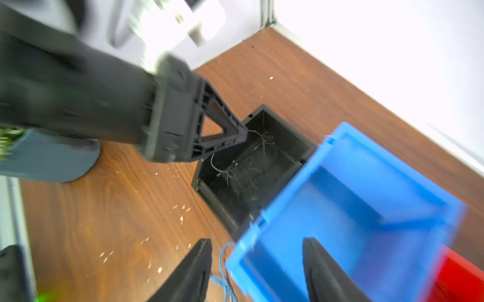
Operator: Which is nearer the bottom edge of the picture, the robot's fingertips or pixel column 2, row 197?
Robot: the robot's fingertips
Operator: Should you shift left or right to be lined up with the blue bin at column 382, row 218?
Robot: right
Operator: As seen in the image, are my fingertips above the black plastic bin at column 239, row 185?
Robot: no
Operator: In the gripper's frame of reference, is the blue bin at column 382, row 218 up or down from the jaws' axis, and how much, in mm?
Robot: down by 125 mm
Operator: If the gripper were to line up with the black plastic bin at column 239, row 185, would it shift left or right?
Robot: left
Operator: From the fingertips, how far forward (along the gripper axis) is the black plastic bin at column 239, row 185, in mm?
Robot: 204 mm
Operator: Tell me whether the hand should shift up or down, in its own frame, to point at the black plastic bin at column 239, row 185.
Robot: down
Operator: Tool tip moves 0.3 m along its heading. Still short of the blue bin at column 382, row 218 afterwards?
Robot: no
